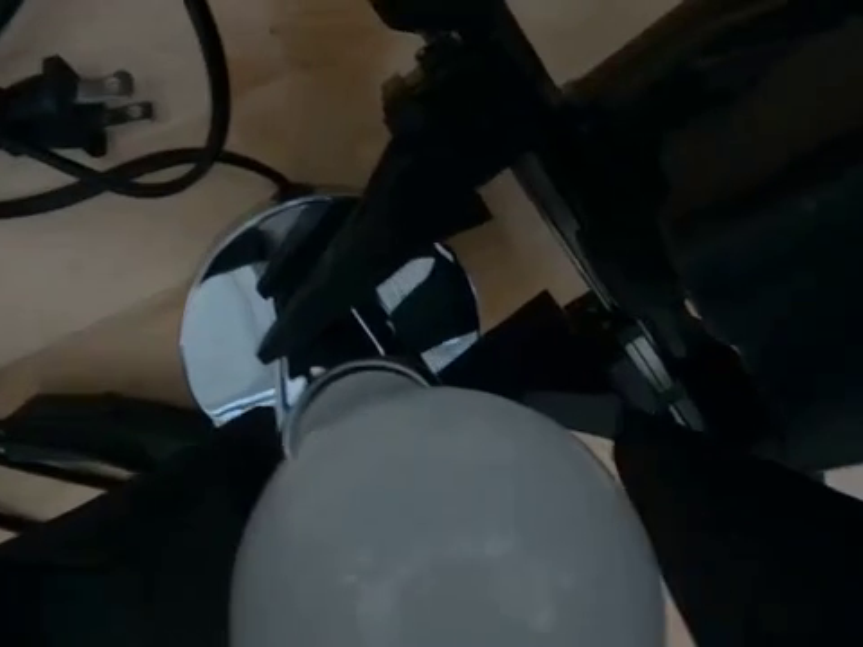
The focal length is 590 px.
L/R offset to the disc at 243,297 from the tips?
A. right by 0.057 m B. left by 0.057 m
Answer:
B.
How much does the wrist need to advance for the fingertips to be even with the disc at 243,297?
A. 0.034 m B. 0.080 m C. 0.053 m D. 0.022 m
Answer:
B.
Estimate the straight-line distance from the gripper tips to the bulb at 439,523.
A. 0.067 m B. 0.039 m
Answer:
B.
